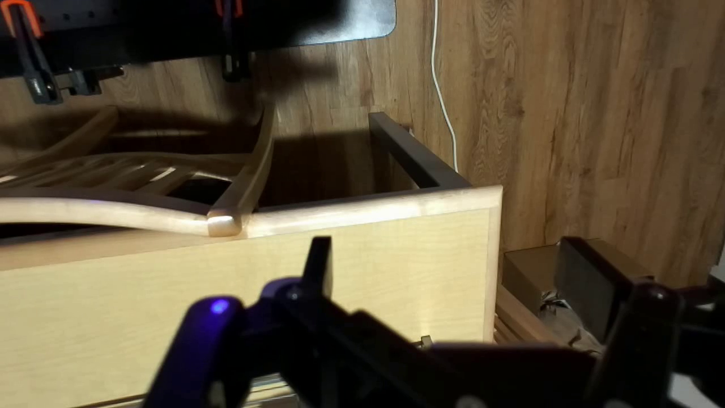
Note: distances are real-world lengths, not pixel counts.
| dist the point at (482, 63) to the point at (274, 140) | 0.8 meters |
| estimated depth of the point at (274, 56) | 1.3 meters |
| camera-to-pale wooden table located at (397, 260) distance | 0.6 meters |
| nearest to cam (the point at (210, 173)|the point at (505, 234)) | the point at (210, 173) |
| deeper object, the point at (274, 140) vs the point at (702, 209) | the point at (702, 209) |
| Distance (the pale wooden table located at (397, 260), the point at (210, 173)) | 0.4 meters |
